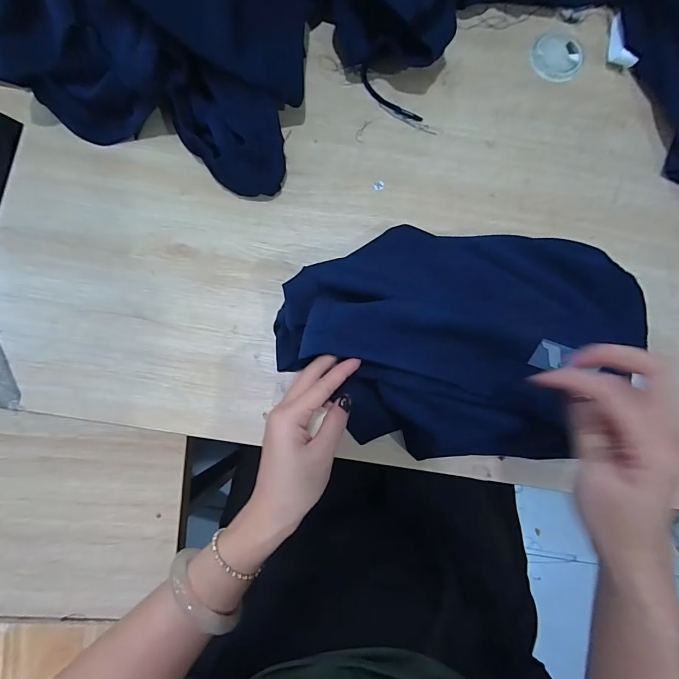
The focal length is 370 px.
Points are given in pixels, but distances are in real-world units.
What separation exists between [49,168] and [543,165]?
56.0cm

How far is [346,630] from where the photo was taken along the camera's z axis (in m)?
0.341

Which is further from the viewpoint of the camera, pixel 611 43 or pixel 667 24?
pixel 611 43

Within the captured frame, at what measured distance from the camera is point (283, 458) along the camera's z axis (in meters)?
0.280

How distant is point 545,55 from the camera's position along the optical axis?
1.427ft

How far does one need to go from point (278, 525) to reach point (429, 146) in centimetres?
41.7

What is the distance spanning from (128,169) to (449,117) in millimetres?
370

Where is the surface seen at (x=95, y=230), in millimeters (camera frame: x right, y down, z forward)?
(-268, -120, 404)

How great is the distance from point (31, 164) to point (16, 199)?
44 millimetres

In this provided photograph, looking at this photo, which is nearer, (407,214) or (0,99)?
(407,214)

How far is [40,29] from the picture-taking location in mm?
342

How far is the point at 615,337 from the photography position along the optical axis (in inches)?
13.41

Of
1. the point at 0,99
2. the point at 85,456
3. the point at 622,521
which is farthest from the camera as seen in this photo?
the point at 0,99

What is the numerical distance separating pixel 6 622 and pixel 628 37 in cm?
94.3

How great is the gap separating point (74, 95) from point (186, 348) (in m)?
0.288

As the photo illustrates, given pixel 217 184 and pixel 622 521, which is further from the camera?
pixel 217 184

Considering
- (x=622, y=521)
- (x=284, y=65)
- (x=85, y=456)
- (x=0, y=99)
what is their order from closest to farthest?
1. (x=622, y=521)
2. (x=284, y=65)
3. (x=85, y=456)
4. (x=0, y=99)

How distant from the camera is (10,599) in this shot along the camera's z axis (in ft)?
1.273

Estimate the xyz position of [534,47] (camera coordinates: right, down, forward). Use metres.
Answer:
(0.230, -0.345, 0.435)

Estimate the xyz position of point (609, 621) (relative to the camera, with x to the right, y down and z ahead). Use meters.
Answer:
(0.184, 0.192, 0.251)

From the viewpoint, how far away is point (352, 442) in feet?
1.240

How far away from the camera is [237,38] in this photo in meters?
0.340

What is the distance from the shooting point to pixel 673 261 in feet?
1.326
